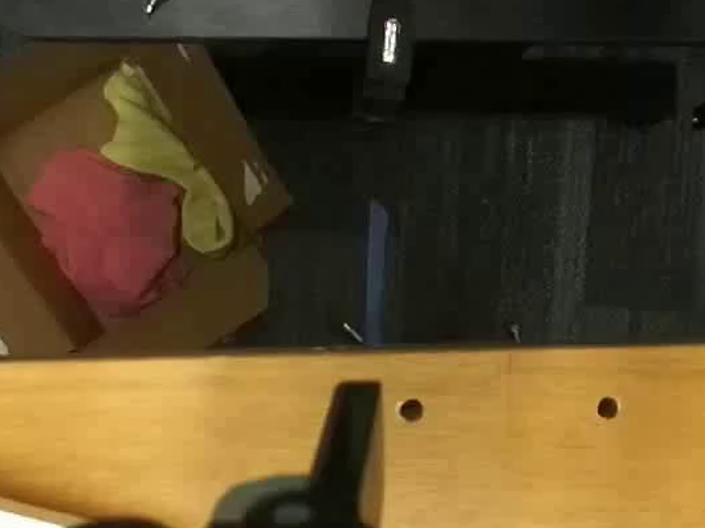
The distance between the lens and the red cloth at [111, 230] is 114.0cm.
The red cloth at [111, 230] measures 17.6cm across.
